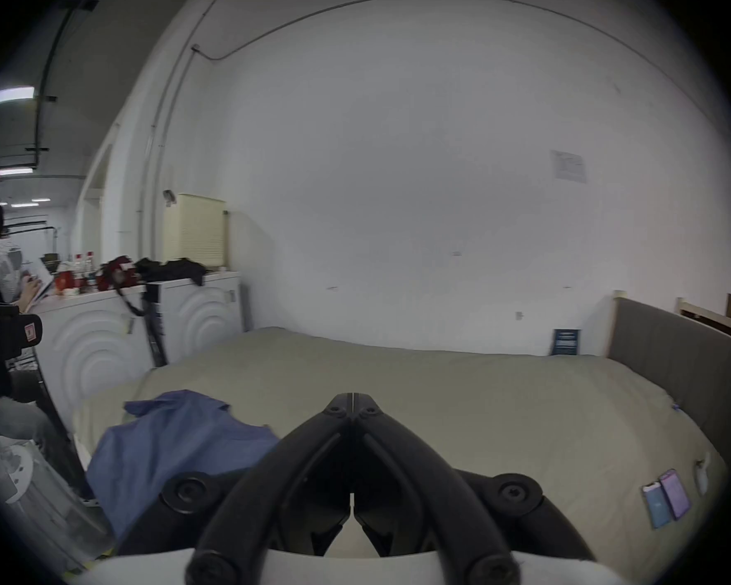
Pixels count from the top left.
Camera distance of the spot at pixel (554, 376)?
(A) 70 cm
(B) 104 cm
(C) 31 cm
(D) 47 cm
(A)
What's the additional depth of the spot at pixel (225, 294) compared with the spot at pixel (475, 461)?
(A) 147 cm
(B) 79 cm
(B)
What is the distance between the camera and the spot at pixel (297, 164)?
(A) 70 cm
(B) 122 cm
(B)
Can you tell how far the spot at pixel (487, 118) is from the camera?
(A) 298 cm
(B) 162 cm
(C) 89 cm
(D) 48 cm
(C)
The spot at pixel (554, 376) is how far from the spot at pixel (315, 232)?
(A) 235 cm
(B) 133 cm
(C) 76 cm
(B)
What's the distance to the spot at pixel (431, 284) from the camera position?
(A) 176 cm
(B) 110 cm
(B)
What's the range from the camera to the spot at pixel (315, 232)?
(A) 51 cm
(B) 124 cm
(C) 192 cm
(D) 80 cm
(B)
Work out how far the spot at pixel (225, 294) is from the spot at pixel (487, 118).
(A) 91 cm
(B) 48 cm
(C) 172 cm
(C)
